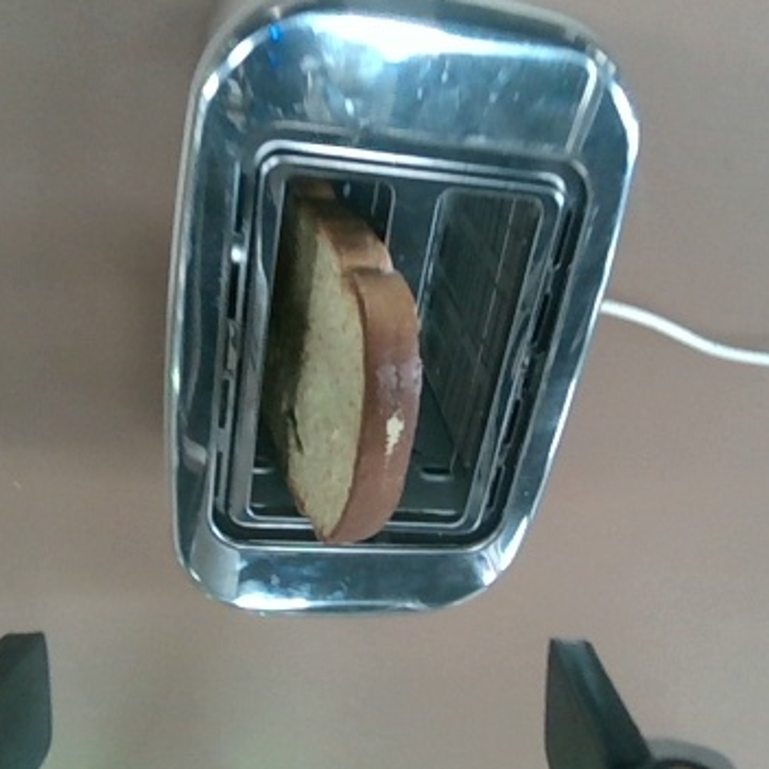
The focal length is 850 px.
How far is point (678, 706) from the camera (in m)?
0.705
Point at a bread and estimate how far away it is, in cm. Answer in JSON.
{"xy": [341, 392], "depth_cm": 27.4}
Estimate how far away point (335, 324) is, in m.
0.278
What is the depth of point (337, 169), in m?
0.273
